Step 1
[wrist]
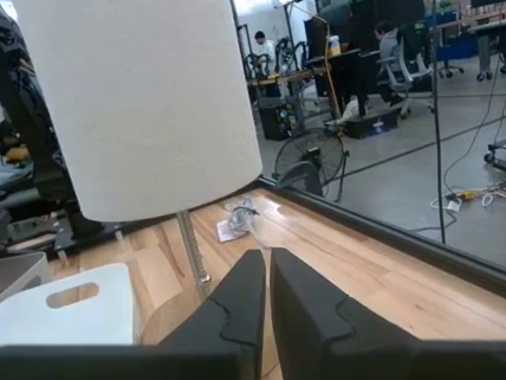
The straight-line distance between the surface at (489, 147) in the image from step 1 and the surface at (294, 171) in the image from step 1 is 3.06 m.
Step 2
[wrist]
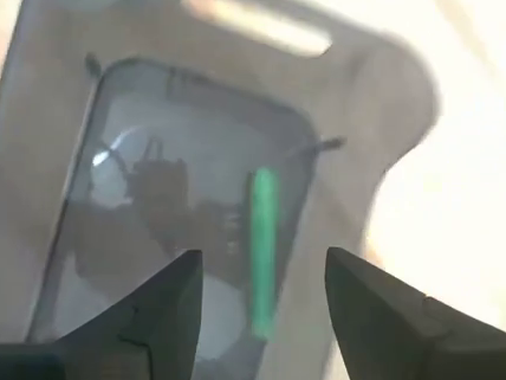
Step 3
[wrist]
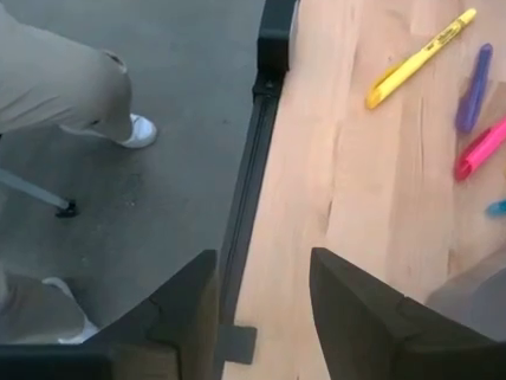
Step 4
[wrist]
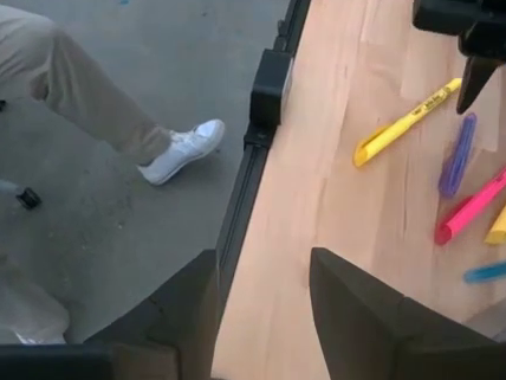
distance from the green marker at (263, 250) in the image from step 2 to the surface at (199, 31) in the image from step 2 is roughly 0.12 m
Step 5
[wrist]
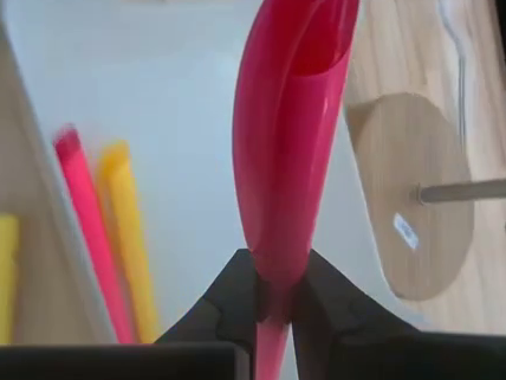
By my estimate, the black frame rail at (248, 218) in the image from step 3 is 0.31 m from the camera.
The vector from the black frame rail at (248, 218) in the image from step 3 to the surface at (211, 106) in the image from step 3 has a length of 0.99 m.
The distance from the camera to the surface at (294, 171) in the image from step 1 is 0.76 m.
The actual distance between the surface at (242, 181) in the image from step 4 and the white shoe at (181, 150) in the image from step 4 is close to 0.80 m.
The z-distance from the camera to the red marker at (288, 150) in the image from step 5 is 0.06 m.
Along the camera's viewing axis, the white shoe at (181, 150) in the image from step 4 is 1.10 m out.
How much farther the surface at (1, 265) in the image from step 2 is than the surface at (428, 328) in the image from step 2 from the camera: 0.11 m.
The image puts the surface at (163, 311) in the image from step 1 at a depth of 0.40 m.
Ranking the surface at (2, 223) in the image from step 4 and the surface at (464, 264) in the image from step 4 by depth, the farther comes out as the surface at (2, 223) in the image from step 4.
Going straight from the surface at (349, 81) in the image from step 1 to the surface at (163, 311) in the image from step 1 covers 5.10 m.
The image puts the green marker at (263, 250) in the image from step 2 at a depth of 0.21 m.
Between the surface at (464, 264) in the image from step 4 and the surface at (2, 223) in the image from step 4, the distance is 1.25 m.
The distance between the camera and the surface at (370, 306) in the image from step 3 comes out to 0.07 m.
